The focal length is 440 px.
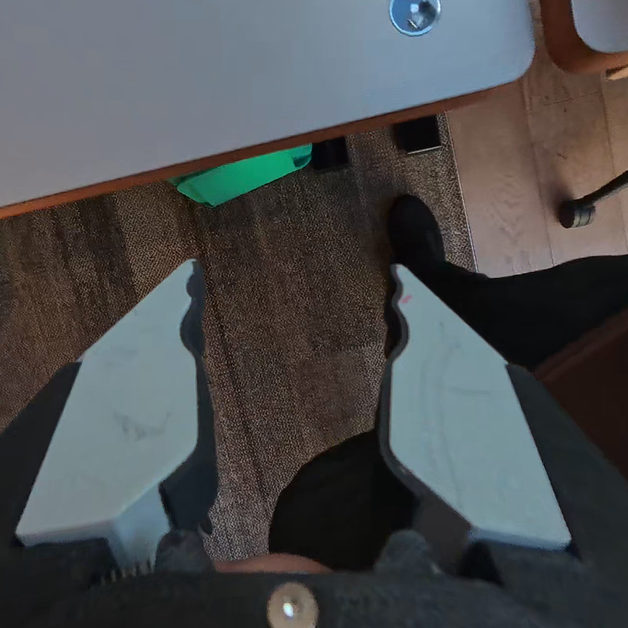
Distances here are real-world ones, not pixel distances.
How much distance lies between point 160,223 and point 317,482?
2.793 feet

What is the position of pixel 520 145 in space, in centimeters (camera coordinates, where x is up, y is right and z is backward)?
(37.4, 45.4, -97.6)

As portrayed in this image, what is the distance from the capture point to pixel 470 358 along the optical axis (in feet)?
0.311

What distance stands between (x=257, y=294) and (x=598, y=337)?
81.5 centimetres

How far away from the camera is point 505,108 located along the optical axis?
3.170ft

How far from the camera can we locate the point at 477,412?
0.267 ft

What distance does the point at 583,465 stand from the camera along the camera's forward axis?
7.3cm

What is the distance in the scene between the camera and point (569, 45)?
0.944 ft

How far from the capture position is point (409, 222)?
0.943m

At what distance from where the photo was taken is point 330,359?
1039mm

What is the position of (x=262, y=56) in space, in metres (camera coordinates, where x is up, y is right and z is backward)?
(0.183, -0.037, -0.304)

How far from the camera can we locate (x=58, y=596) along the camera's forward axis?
5.4 cm

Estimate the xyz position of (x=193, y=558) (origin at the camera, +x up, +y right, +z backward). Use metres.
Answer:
(-0.032, -0.016, -0.058)

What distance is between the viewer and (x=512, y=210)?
3.258 feet

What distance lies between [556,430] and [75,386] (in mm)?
90
